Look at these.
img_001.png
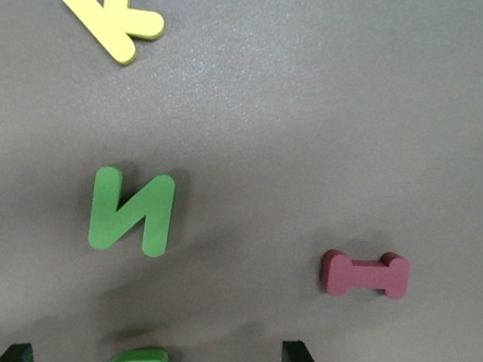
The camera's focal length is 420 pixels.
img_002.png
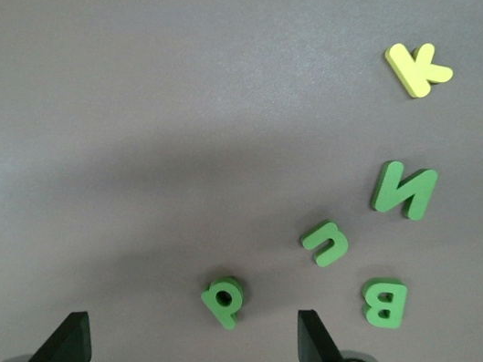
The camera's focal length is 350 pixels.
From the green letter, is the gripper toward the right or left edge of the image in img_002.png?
left
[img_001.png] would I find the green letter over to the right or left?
left
